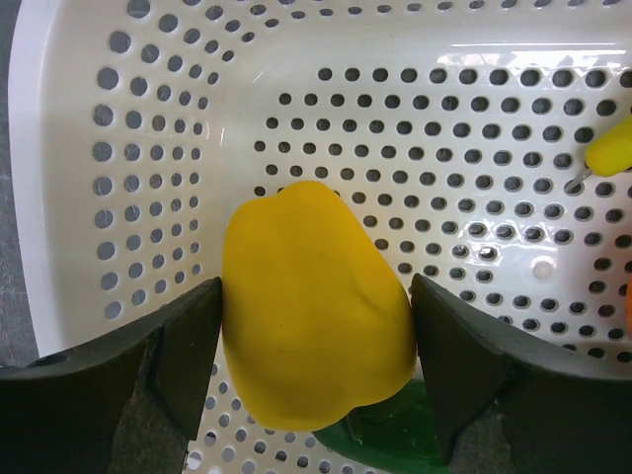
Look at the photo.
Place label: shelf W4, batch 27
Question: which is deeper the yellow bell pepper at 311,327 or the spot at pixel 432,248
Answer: The spot at pixel 432,248.

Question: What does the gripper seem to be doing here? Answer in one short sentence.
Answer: It seems to be picking up or placing a yellow pepper-like object in a white basket.

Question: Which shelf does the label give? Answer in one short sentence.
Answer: The label gives shelf W4.

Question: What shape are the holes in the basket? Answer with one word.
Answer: Round

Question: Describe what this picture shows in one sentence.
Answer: Two dark gripper fingers hold a shiny yellow pepper-like object over a white basket with holes, with a dark green object below it and parts of other yellow and orange objects at the right edge.

